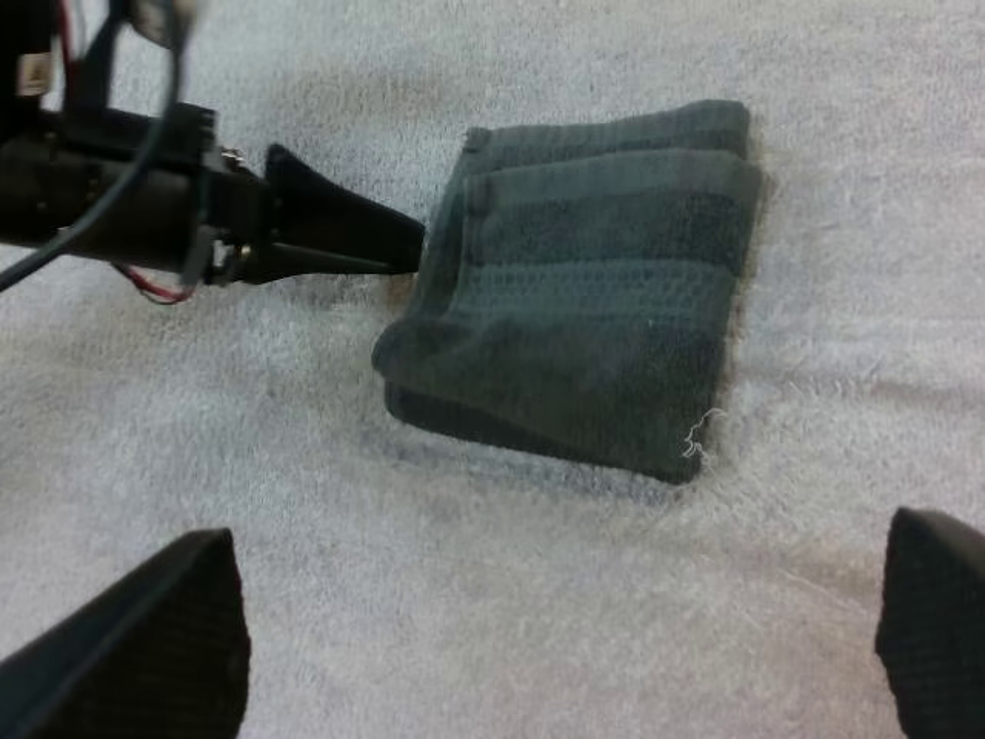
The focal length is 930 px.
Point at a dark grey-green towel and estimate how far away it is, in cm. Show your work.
Position in the image: (579, 327)
Endpoints: (531, 433), (591, 157)
Apparent size = √((591 - 531)² + (433 - 157)²) = 282 px
Physical size ≈ 13.2 cm
Distance = focal length × physical size / apparent size = 930 × 13.2 / 282 = 43.5 cm
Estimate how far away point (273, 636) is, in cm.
44.2
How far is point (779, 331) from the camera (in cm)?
37.9
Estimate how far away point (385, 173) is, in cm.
49.3
